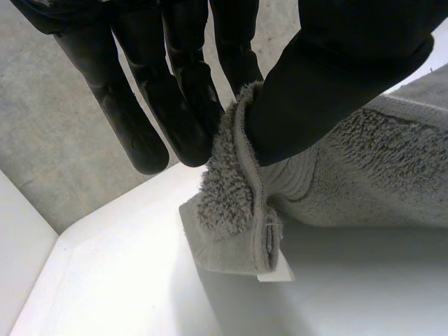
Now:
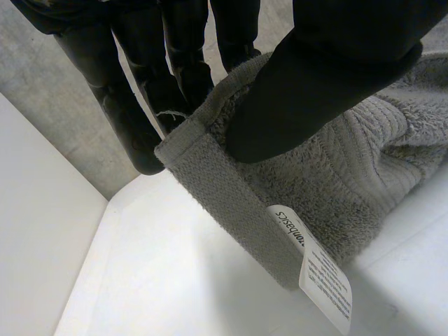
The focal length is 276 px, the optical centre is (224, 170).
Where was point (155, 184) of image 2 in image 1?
[109, 224]
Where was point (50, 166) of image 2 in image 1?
[1, 199]
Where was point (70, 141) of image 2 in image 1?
[26, 174]
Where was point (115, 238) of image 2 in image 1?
[63, 277]
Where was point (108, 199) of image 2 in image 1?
[58, 234]
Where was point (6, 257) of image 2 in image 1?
out of view
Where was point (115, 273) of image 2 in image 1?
[60, 315]
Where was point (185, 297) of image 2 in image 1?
out of view
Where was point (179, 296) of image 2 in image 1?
out of view
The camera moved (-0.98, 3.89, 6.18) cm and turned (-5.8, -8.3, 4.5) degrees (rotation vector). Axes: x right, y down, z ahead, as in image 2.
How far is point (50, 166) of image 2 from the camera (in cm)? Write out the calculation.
Match in image 1: (1, 199)
Lens distortion: small
With the camera's turn undone = (1, 199) rotated by (5.8, 8.3, -4.5) degrees = (63, 184)
Disparity in y = 184 - 166 = 18 px
Pixels from centre = 184 - 170 = 14 px
Depth = (focal length · move down - pixels from centre · move ahead) / disparity = (276 · 3.89 - 14 · 6.18) / 18 = (1073.64 - 86.52) / 18 = 987.12 / 18 = 54.8 cm
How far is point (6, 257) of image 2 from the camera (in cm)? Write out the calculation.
Match in image 1: out of view, so can't triangulate
Depth ≈ 34.0 cm
